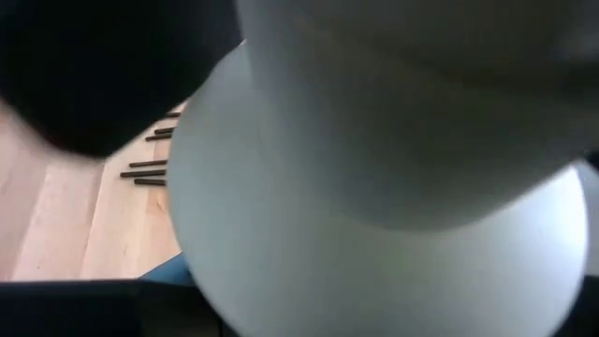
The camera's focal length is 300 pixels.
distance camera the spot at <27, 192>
10.7 inches, roughly.
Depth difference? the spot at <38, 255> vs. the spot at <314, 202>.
The spot at <38, 255> is farther by 7.5 inches.
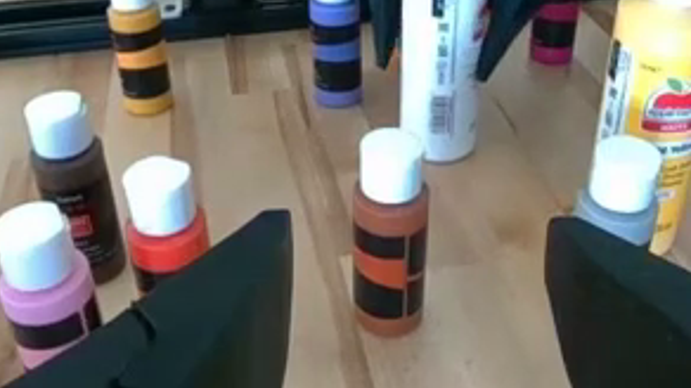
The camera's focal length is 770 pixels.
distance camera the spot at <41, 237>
10.9 inches, roughly.
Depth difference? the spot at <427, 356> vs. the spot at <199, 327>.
The spot at <427, 356> is farther by 11.3 inches.
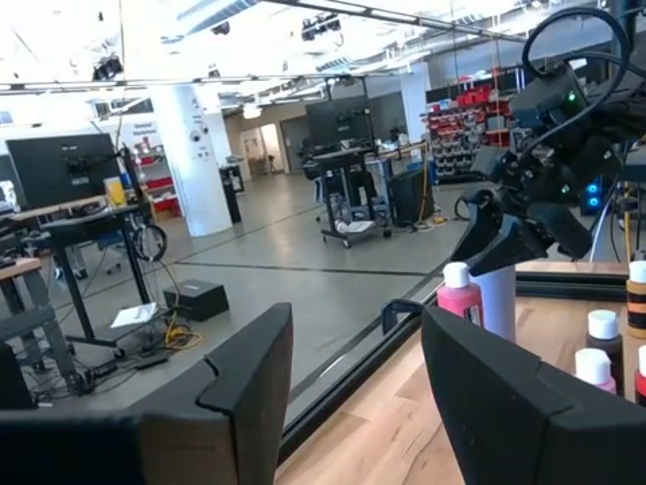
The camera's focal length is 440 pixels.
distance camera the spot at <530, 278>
30.1 inches, roughly.
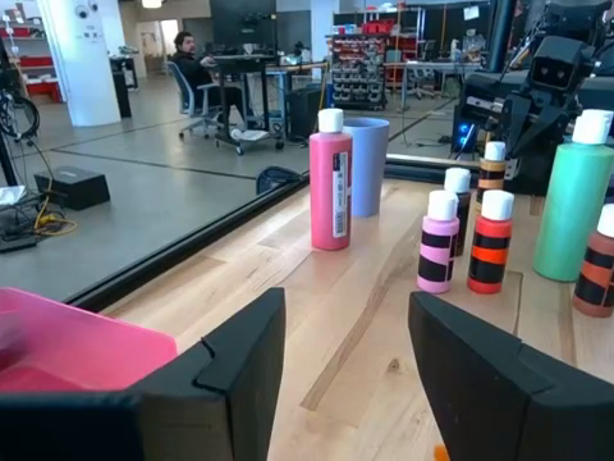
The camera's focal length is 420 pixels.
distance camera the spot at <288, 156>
133.6 inches, roughly.
